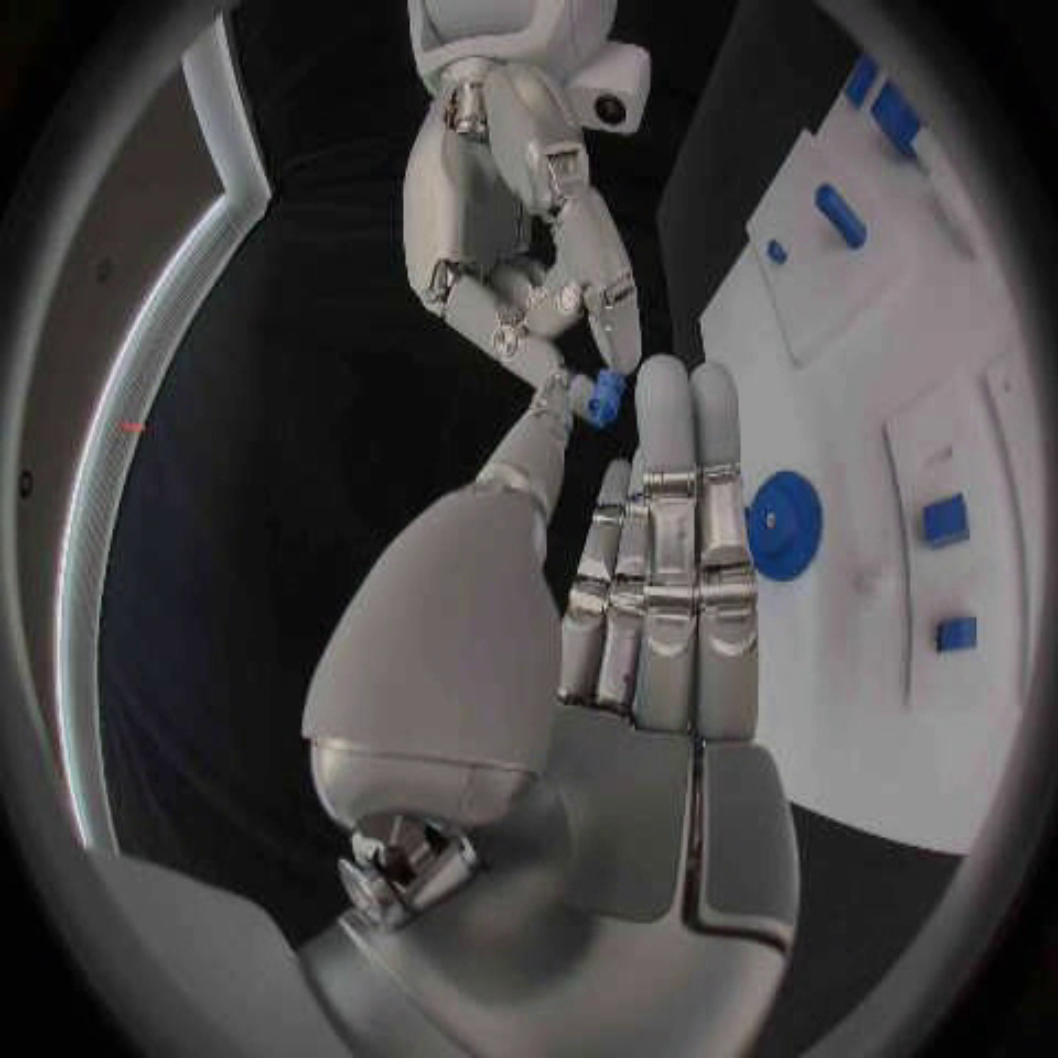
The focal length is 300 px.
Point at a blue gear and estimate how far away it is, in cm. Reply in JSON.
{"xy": [783, 523], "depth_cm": 15.2}
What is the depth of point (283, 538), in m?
0.581
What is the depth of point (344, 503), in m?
0.608
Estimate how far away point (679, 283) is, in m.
0.321
